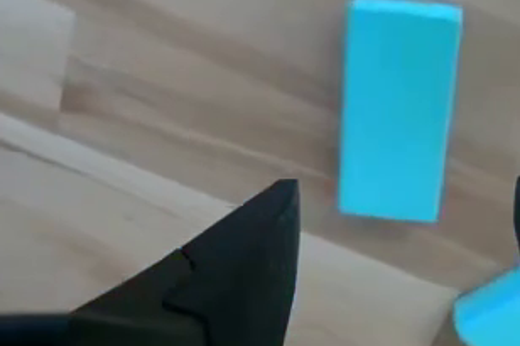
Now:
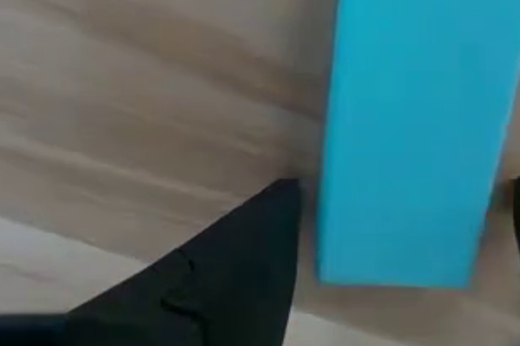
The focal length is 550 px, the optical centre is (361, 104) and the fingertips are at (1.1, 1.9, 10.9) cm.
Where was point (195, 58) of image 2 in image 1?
[266, 74]
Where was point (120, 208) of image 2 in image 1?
[218, 167]
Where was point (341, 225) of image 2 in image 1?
[348, 174]
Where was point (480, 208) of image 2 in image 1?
[439, 170]
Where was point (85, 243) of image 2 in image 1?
[196, 190]
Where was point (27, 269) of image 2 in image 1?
[164, 207]
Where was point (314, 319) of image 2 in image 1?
[336, 248]
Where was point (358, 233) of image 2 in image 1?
[358, 179]
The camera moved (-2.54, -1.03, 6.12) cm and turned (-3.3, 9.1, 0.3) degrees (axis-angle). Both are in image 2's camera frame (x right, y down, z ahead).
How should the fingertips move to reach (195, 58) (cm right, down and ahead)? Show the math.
Match in image 1: (266, 74)
Lens distortion: small
Without the rotation = (266, 74) rotated by (3.3, -9.1, -0.3) degrees = (172, 41)
Shift in x = 172 − 195 = -23 px
Pixels from centre = 172 − 361 = -189 px
Depth = (focal length × move right − pixels from centre × move ahead) / shift = (550 × (-2.54) − (-189) × 6.12) / (-23) = (-1397 − (-1156.68)) / (-23) = -240.32 / (-23) = 10.4 cm
Right of the camera = (x − centre x) × depth / focal length = (195 − 361) × 10.4 / 550 = -3.1 cm
Down from the camera = (y − centre y) × depth / focal length = (58 − 104) × 10.4 / 550 = -0.9 cm
Offset = (right, down, depth) − fingertips = (-3.1, -0.9, 10.4) − (1.1, 1.9, 10.9) = (-4.2, -2.8, -0.5) cm
Between the fingers? no
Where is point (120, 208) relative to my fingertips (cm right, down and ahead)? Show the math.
Match in image 1: (218, 167)
Lens distortion: small
Without the rotation = (218, 167) rotated by (3.3, -9.1, -0.3) degrees = (121, 139)
Shift in y = 139 − 208 = -69 px
Pixels from centre = 139 − 104 = 35 px
Depth = (focal length × move down − pixels from centre × move ahead) / shift = (550 × (-1.03) − 35 × 6.12) / (-69) = (-566.5 − 214.2) / (-69) = -780.7 / (-69) = 11.3 cm
Right of the camera = (x − centre x) × depth / focal length = (120 − 361) × 11.3 / 550 = -5.0 cm
Down from the camera = (y − centre y) × depth / focal length = (208 − 104) × 11.3 / 550 = 2.1 cm
Offset = (right, down, depth) − fingertips = (-5.0, 2.1, 11.3) − (1.1, 1.9, 10.9) = (-6.1, 0.2, 0.4) cm
Between the fingers? no
